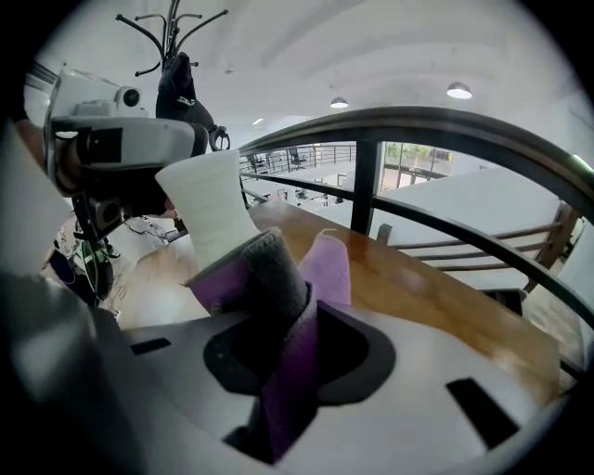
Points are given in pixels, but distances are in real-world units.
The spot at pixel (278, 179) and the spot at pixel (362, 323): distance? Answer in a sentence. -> The distance from the spot at pixel (278, 179) to the spot at pixel (362, 323) is 80.0 centimetres.
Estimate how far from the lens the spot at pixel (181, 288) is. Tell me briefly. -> The depth of the spot at pixel (181, 288) is 23.0 centimetres.
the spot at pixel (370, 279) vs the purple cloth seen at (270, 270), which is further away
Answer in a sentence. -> Comparing how far the spot at pixel (370, 279) and the purple cloth seen at (270, 270) are from the camera, the farther is the spot at pixel (370, 279).
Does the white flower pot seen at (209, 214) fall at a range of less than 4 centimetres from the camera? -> no
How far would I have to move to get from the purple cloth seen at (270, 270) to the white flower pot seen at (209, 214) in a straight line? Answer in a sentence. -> Between the purple cloth seen at (270, 270) and the white flower pot seen at (209, 214), the distance is 6.3 centimetres.
